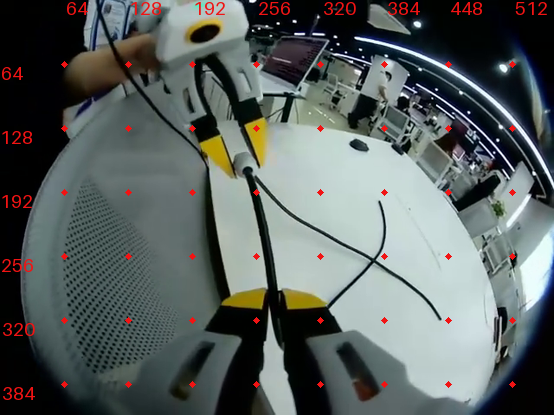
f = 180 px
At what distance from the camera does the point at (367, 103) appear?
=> about 2873 mm
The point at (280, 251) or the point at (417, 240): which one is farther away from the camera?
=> the point at (417, 240)
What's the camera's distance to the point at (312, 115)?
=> about 3167 mm
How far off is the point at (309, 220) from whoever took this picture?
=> about 365 mm
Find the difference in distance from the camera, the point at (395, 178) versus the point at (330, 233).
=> about 266 mm
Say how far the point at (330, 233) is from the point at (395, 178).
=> about 488 mm
